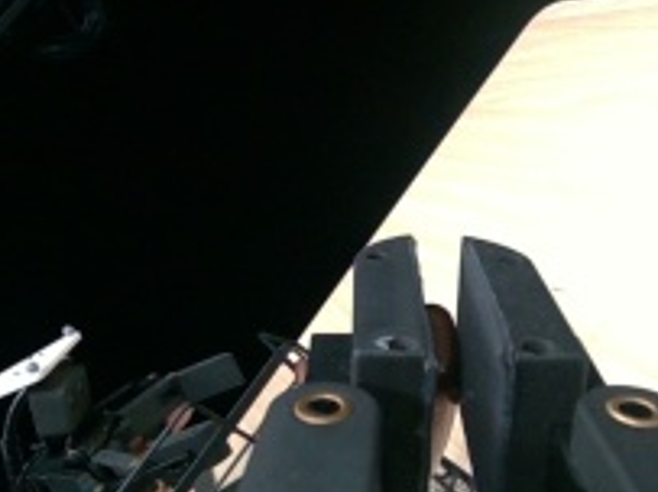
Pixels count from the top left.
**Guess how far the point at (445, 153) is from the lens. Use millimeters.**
606 mm

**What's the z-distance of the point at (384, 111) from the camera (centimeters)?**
125.4 cm

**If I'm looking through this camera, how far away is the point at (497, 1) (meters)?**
1.307 m

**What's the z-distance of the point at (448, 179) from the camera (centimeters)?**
57.9 cm

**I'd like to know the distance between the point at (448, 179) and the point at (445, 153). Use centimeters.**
3.7 cm

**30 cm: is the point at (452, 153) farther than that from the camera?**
yes

